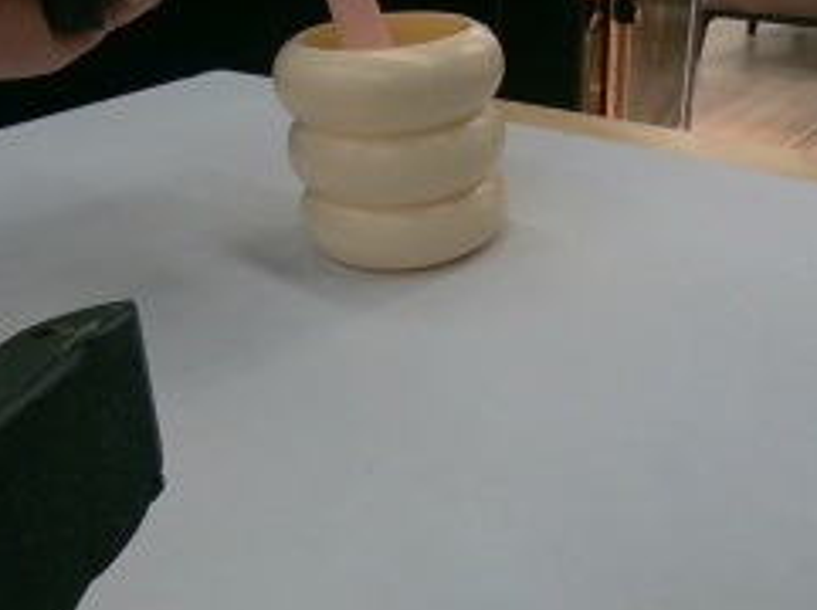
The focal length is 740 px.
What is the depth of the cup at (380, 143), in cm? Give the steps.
Actual size ~ 9.6 cm
Edges: (289, 151), (502, 133)
Apparent size = sqrt((502 - 289)**2 + (151 - 133)**2) = 214 px
Distance from the camera = focal length * actual size / apparent size = 740 * 9.6 / 214 = 33.2 cm
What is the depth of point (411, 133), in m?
0.311
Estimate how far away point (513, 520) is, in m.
0.215
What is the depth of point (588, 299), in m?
0.315
